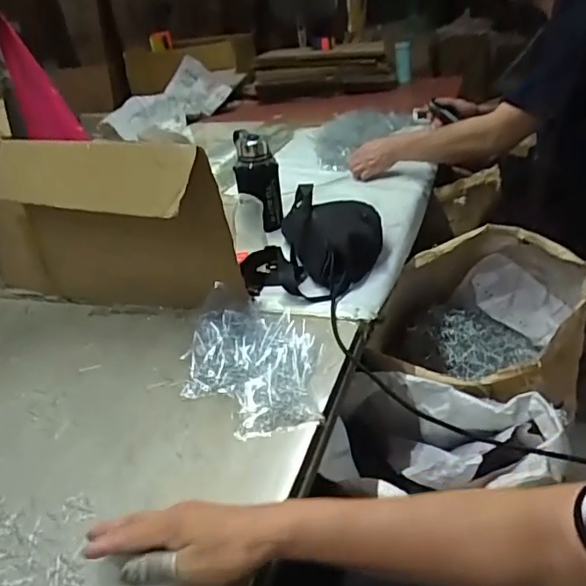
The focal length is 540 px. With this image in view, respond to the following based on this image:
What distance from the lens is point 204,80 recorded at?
231.0cm

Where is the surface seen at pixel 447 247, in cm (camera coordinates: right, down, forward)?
(29.3, -8.5, 102.1)

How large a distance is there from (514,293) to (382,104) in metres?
1.976

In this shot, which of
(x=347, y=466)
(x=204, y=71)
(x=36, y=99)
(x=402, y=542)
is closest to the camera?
(x=402, y=542)

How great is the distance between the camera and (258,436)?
22.60 inches

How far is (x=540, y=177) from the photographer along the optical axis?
1.461 metres

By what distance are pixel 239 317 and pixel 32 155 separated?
1.180 feet

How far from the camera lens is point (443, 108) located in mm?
1535

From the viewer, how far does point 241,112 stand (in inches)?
100.58

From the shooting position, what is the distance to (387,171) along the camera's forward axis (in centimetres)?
137.6

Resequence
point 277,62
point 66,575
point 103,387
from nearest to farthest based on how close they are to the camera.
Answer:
point 66,575 < point 103,387 < point 277,62

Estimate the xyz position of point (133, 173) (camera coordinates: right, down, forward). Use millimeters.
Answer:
(-196, -148, 665)

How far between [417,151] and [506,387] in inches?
28.68

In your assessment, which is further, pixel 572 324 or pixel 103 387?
pixel 572 324

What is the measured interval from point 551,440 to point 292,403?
310 mm

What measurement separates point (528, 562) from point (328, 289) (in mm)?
486

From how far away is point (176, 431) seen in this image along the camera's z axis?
1.954 feet

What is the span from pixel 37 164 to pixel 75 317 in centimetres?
24.3

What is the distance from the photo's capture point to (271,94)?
2624 millimetres

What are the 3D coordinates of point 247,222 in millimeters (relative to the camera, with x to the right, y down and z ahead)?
(-81, -127, 967)

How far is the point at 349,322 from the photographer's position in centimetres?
74.6

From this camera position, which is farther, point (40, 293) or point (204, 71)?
point (204, 71)
